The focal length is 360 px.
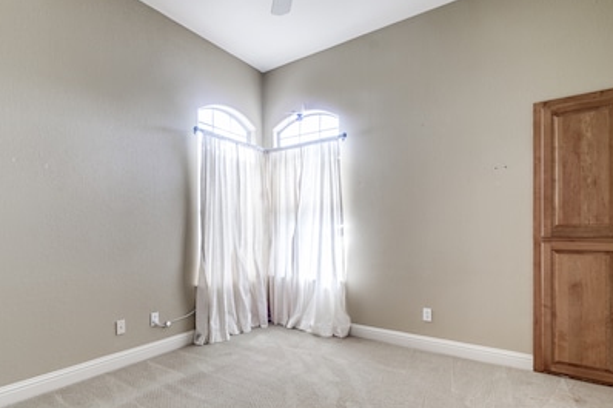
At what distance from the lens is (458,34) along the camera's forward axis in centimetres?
325

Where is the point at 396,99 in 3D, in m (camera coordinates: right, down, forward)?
(0.83, -0.96, 3.52)

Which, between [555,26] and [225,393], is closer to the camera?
[225,393]

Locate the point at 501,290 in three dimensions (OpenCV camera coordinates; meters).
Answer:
(1.54, 0.70, 2.90)

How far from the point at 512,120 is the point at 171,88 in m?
2.91

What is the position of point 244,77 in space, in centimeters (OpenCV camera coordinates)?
(-74, -143, 419)

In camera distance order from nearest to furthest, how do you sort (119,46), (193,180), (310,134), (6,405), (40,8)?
(6,405) → (40,8) → (119,46) → (193,180) → (310,134)

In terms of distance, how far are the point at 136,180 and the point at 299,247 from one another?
1.79 m

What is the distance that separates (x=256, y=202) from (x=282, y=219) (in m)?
0.36

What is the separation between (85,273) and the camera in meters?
2.54

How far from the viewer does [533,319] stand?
2741mm

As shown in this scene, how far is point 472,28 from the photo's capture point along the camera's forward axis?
10.5 feet

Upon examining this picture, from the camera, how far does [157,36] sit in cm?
324

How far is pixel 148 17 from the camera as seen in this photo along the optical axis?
317 cm

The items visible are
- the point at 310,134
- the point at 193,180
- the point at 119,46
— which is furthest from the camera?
the point at 310,134

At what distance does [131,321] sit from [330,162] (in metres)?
2.40

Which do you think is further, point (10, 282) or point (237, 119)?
point (237, 119)

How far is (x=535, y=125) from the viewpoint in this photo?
2.84 meters

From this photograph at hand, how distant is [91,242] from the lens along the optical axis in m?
2.60

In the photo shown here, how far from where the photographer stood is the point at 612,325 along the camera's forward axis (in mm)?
2469

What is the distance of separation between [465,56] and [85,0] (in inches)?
120

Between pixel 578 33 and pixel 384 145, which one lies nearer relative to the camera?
pixel 578 33

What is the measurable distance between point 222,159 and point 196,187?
409 mm
